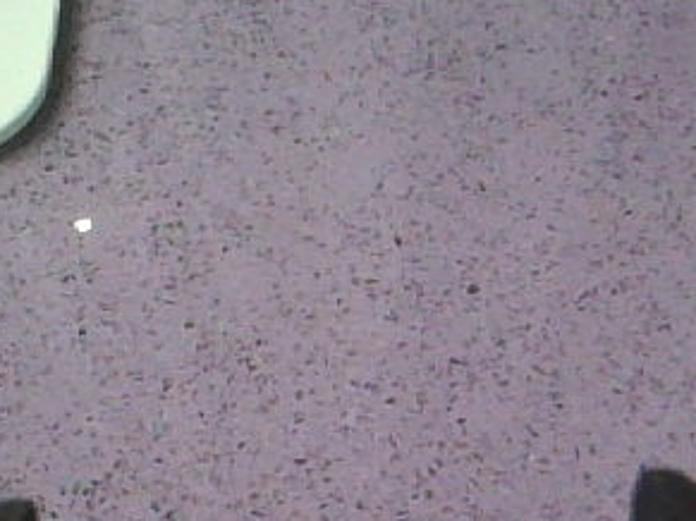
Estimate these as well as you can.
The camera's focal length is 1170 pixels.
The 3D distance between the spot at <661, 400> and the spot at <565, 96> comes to 11 cm.
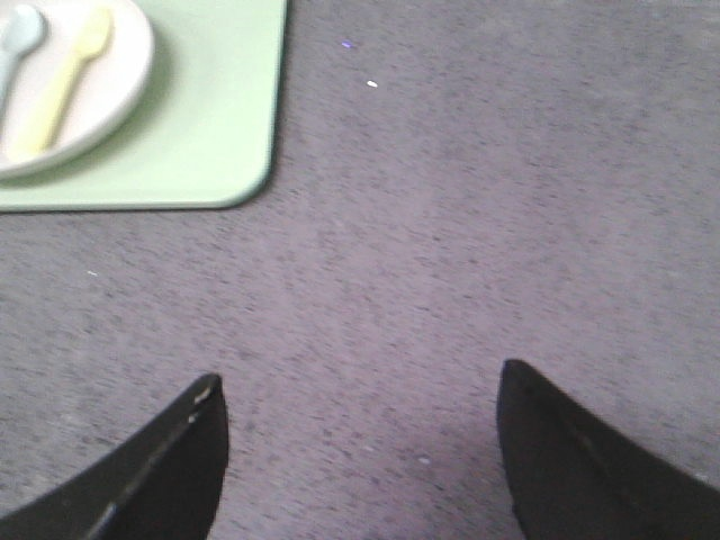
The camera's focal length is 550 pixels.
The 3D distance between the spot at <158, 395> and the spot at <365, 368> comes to 11 cm.
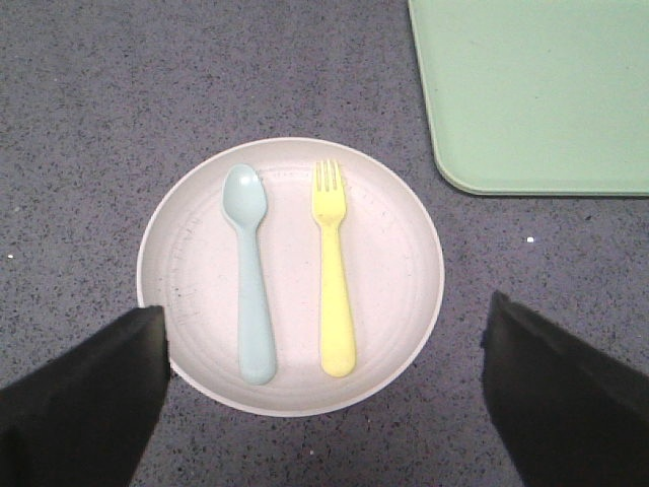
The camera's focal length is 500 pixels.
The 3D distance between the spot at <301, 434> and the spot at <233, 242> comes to 14 cm.
